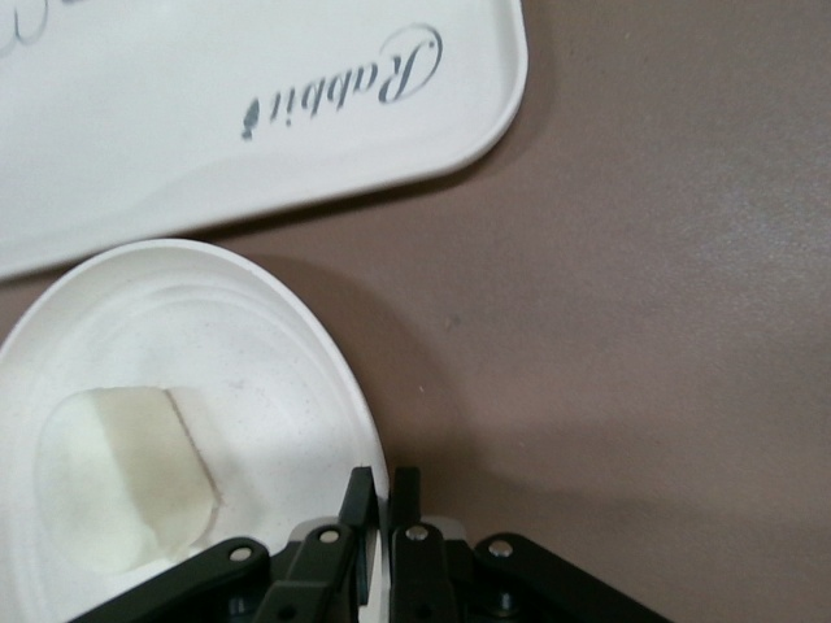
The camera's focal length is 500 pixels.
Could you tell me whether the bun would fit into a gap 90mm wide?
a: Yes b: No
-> a: Yes
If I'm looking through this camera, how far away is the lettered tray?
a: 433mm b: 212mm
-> b: 212mm
